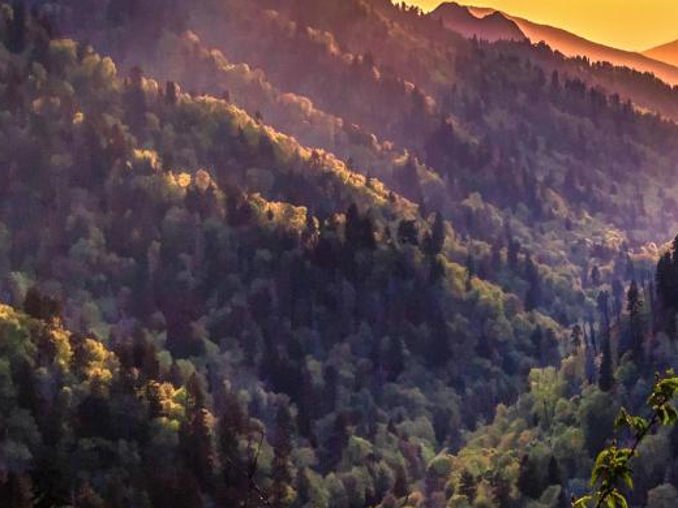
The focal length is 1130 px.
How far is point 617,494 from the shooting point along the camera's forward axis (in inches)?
402

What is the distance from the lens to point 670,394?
442 inches

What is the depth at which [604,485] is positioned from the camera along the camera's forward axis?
10575 millimetres

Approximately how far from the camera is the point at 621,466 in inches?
414
